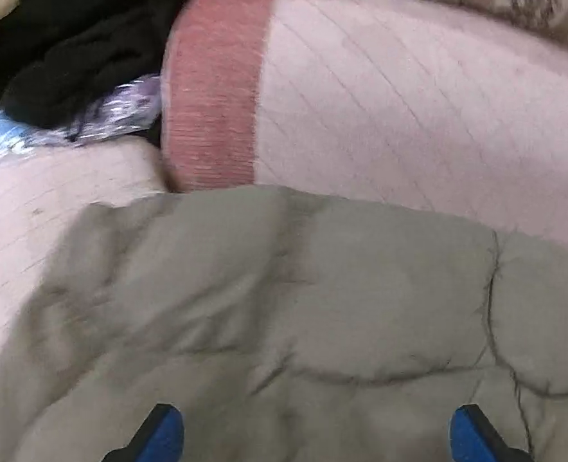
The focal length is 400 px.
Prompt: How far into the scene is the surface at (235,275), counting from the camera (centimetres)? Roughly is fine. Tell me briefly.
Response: Roughly 16 centimetres from the viewpoint.

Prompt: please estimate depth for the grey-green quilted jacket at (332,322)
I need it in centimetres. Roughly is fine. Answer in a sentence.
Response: Its depth is about 15 centimetres.

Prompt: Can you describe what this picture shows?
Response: A grey-green quilted, padded item lies in front of pale pink fabric with a red band, with black material and shiny crinkled plastic at the upper left and two blue-tipped gripper fingers at the bottom edge.

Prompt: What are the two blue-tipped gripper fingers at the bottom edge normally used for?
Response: Grasping and holding objects

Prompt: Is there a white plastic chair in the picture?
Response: No, there is no white plastic chair in view.

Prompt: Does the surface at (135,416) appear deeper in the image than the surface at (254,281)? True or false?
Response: false

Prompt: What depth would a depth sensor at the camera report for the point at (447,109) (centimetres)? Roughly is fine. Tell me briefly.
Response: About 32 centimetres from the camera.

